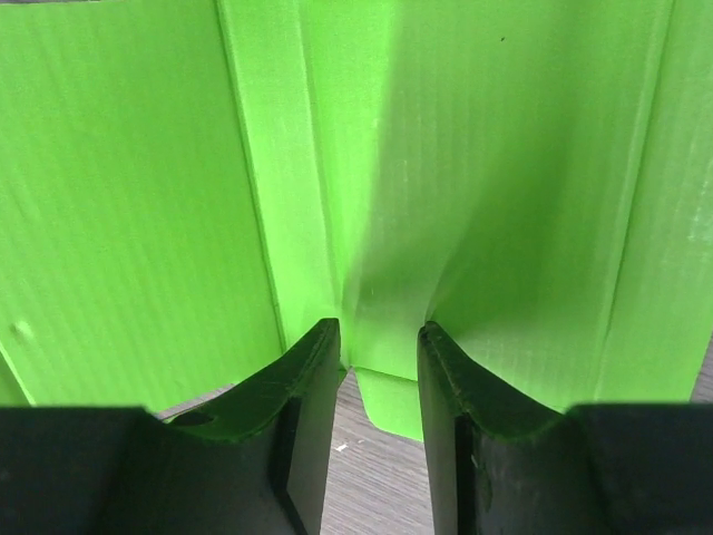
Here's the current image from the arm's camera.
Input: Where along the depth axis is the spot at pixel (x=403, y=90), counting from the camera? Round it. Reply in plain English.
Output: Depth: 0.12 metres.
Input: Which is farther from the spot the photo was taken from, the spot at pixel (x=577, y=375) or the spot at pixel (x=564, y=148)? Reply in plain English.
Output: Looks like the spot at pixel (x=577, y=375).
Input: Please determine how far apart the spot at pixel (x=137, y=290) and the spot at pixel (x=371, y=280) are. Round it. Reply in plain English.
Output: About 0.06 metres apart.
